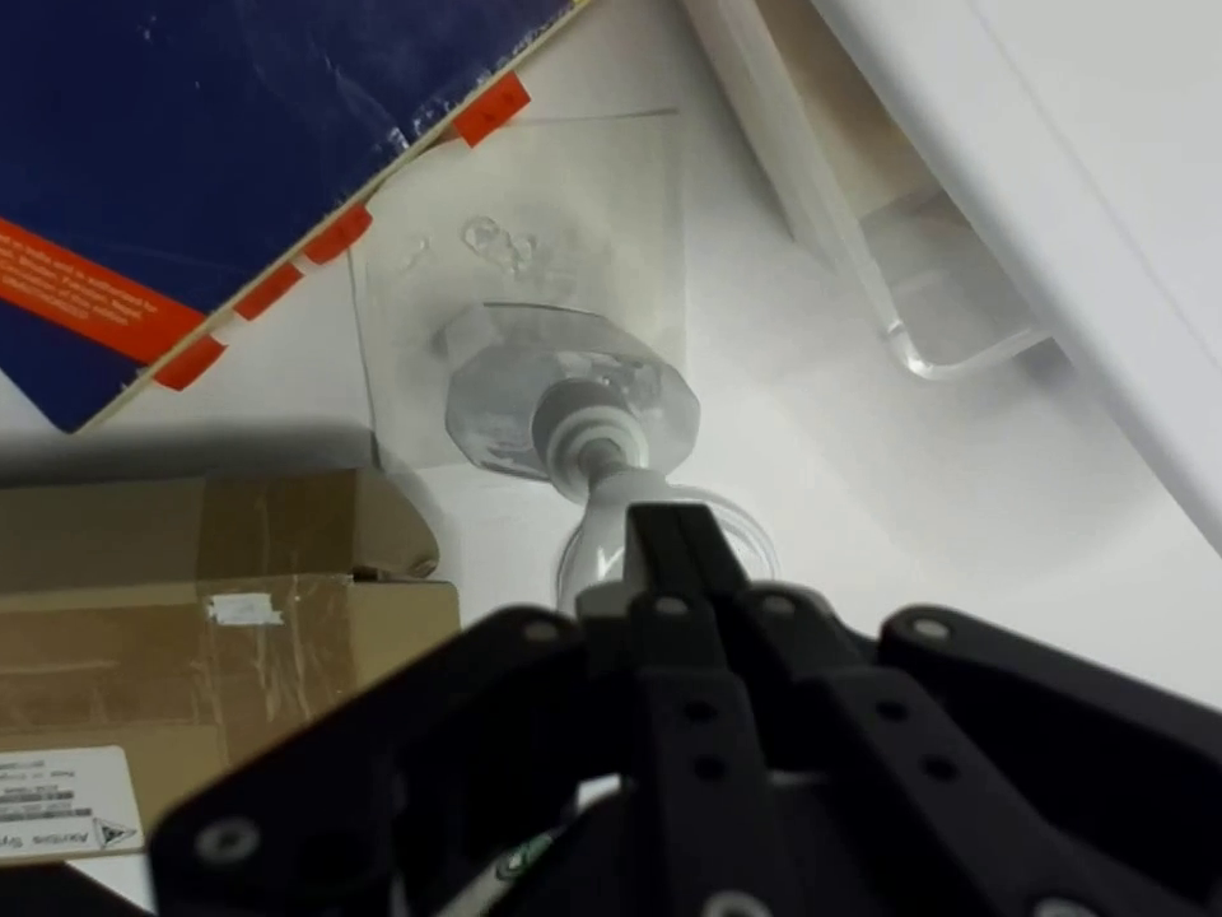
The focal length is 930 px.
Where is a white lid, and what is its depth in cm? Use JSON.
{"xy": [1176, 205], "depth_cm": 23.9}
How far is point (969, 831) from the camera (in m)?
0.078
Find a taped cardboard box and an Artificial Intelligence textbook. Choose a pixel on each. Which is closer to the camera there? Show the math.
Taped cardboard box: pixel (45, 650), depth: about 31.8 cm
Artificial Intelligence textbook: pixel (158, 116), depth: about 28.7 cm
Comparison: 28.7 < 31.8
Answer: Artificial Intelligence textbook
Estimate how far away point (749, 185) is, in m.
0.349
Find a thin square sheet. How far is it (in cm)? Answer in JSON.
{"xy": [565, 167], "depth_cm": 34.3}
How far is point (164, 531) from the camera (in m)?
0.323
